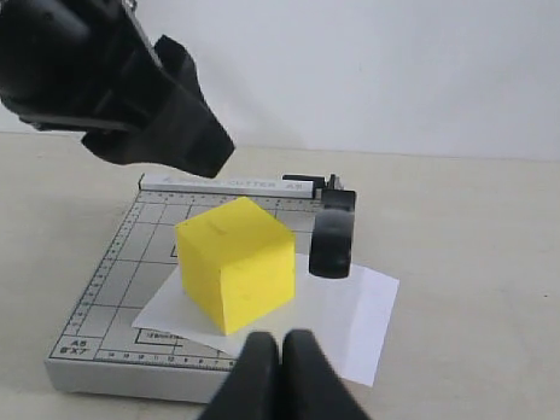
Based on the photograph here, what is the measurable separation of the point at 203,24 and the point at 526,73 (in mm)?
338

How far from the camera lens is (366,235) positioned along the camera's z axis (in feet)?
1.860

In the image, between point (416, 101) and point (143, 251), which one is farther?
point (416, 101)

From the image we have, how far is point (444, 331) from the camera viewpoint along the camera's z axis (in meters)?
0.467

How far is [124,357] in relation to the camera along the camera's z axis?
403 millimetres

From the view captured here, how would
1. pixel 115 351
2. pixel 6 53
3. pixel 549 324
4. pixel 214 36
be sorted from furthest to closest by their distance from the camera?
pixel 214 36, pixel 549 324, pixel 115 351, pixel 6 53

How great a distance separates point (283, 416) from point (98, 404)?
0.356 m

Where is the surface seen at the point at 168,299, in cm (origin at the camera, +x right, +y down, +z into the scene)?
(-8.3, 6.7, 44.6)

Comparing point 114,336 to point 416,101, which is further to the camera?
point 416,101

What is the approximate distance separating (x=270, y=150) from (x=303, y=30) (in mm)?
148

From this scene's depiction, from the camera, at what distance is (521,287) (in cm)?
50.5

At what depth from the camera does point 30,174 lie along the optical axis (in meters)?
0.662

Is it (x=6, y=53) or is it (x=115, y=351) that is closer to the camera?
(x=6, y=53)

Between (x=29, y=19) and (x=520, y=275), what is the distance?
1.433 feet

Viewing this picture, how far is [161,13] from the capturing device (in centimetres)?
63.0

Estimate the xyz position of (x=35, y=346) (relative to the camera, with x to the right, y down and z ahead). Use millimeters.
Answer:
(-186, 104, 459)

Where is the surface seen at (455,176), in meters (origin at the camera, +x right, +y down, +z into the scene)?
(0.190, -0.036, 0.647)

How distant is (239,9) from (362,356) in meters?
0.382

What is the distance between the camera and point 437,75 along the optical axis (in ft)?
2.058

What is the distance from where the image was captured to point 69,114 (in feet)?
0.846

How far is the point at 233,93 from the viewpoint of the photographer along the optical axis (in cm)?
67.4

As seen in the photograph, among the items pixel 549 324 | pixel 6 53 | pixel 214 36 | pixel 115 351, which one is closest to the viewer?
pixel 6 53

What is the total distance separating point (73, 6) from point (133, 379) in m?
0.255
